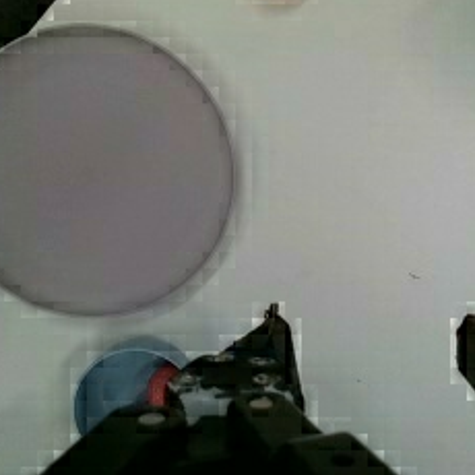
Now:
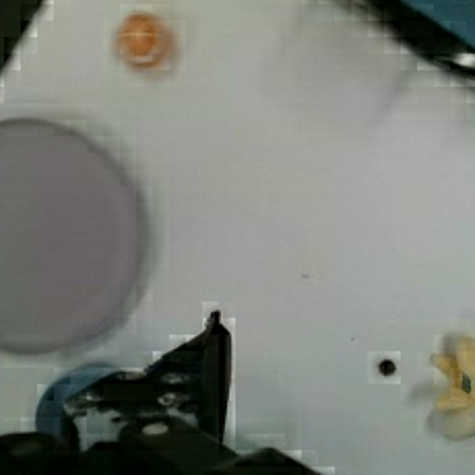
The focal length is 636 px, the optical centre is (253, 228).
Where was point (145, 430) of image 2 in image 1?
on the gripper
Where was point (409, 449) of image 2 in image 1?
out of view
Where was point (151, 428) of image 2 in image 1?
on the gripper
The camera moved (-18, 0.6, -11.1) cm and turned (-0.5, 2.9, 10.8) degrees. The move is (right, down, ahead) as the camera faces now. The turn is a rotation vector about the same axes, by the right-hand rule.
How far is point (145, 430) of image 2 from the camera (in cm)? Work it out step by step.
Match in image 1: it moves with the camera, so can't triangulate
Depth by eye ~ 10.1 cm
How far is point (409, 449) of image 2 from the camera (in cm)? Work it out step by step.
Match in image 1: out of view, so can't triangulate
Depth by eye ~ 53.3 cm
